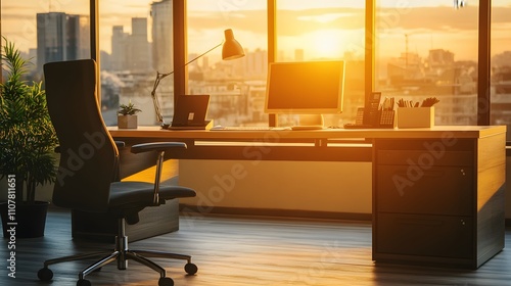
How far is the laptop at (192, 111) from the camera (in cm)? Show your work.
Endpoints: (172, 121), (210, 121)
Real span ≈ 27.4 cm
Apparent span = 210 − 172 = 38 px
Focal length ≈ 760 px
Depth = focal length × real span ÷ apparent span = 760 × 27.4 ÷ 38 = 548.0 cm
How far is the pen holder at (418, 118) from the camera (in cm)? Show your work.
Endpoints: (397, 117), (434, 117)
Real span ≈ 23.7 cm
Apparent span = 434 − 397 = 37 px
Depth = focal length × real span ÷ apparent span = 760 × 23.7 ÷ 37 = 486.8 cm
